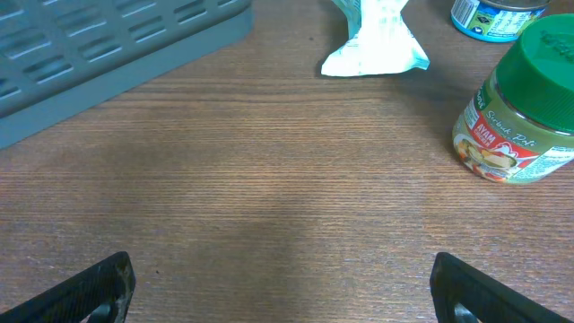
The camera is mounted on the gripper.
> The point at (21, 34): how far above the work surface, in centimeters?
Its height is 8.0 centimetres.
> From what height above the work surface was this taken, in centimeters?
It's 18.6 centimetres up.
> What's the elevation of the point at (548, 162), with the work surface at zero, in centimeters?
Its height is 3.5 centimetres.
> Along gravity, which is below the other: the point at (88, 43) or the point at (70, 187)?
It's the point at (70, 187).
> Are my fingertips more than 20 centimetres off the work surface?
no
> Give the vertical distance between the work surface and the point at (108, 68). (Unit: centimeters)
It's 3.3 centimetres up.
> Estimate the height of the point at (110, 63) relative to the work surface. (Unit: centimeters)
It's 3.6 centimetres up.
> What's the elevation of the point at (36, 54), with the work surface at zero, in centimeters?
Its height is 6.5 centimetres.
